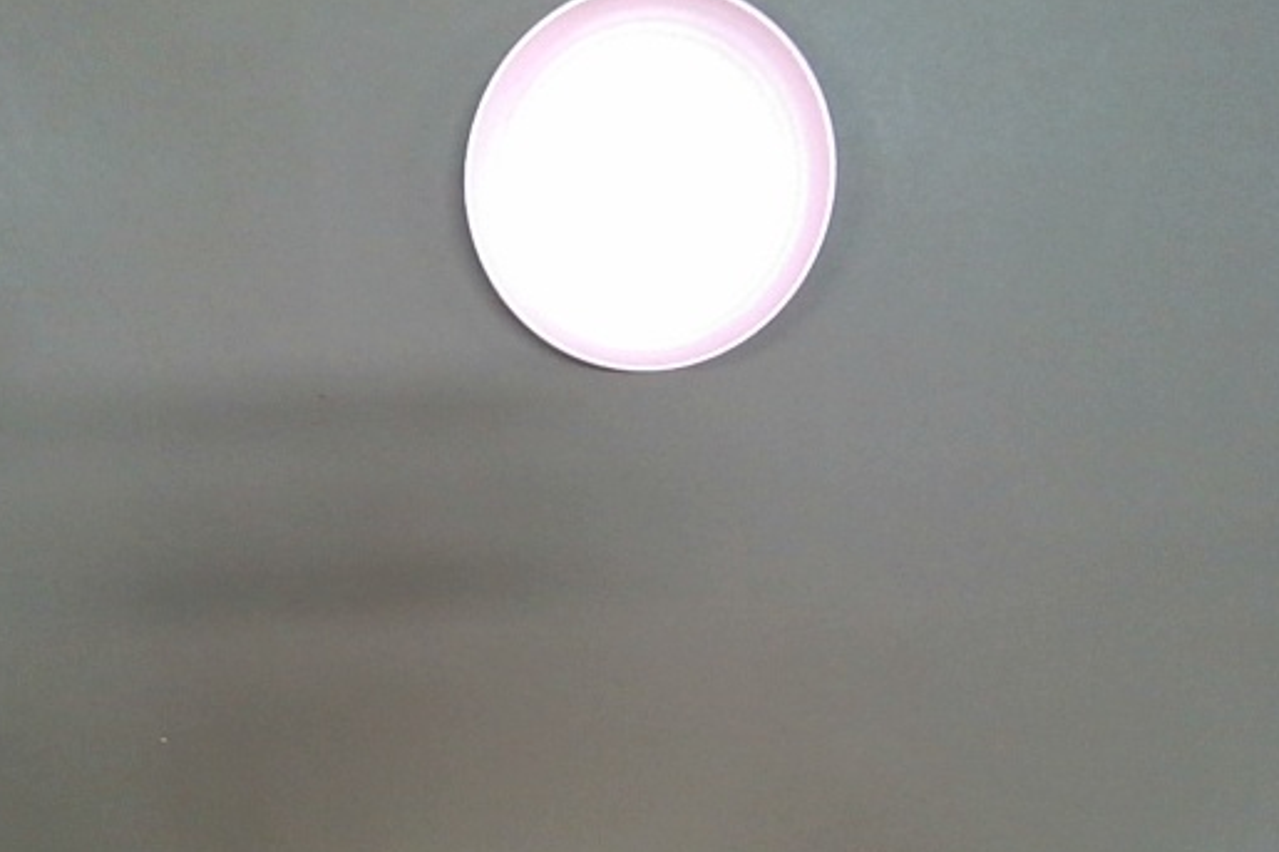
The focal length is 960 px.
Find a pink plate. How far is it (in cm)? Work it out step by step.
Position in the image: (651, 172)
Opposite edges: (465, 175), (835, 175)
Size in pixels = 835 - 465 = 370 px
Physical size ≈ 19.7 cm
Depth = focal length × physical size / size in pixels = 960 × 19.7 / 370 = 51.1 cm
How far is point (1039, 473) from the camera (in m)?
0.57
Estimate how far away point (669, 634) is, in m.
0.61
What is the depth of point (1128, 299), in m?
0.54
